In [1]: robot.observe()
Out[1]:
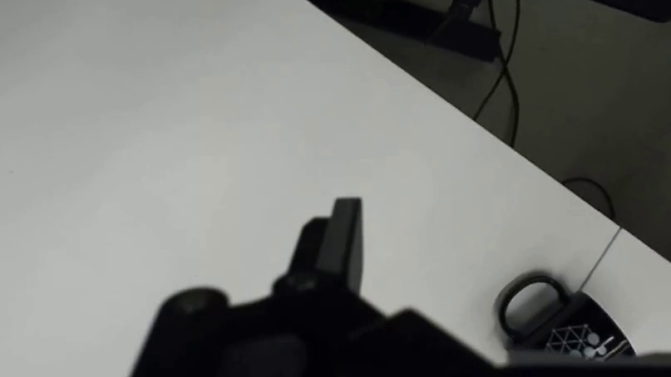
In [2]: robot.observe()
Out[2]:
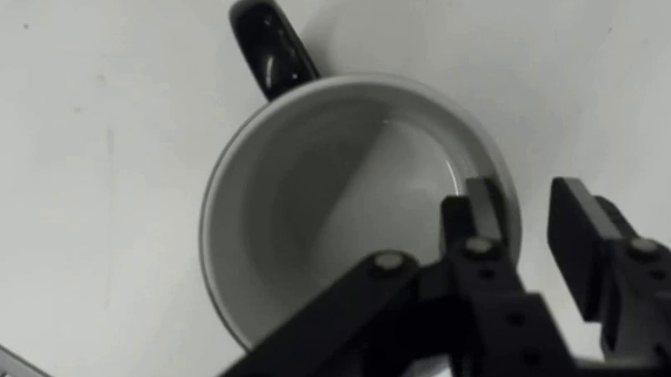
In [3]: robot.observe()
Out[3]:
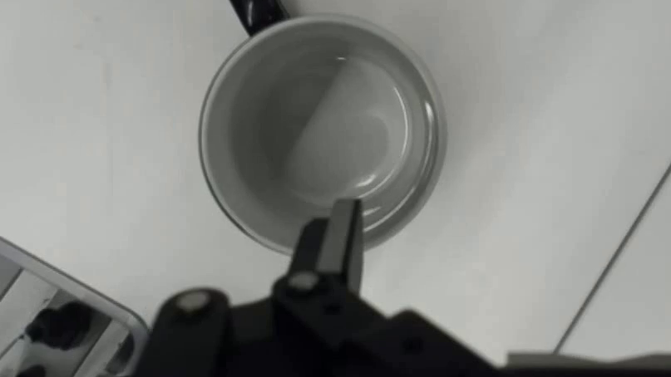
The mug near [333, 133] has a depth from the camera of 0.305 metres.
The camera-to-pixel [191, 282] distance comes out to 0.319 metres.
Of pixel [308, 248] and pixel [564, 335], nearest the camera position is pixel [308, 248].
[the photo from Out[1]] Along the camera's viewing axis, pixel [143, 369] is 0.100 metres out.
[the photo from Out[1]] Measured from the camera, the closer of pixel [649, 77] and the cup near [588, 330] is the cup near [588, 330].
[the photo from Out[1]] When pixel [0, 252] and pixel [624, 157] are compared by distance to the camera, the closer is pixel [0, 252].
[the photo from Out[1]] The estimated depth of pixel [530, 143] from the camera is 1.347 metres.
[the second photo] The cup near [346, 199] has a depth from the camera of 0.218 metres.
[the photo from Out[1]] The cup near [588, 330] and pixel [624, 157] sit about 0.937 metres from each other.
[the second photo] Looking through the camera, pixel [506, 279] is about 0.114 metres away.
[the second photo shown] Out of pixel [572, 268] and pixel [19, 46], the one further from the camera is pixel [19, 46].
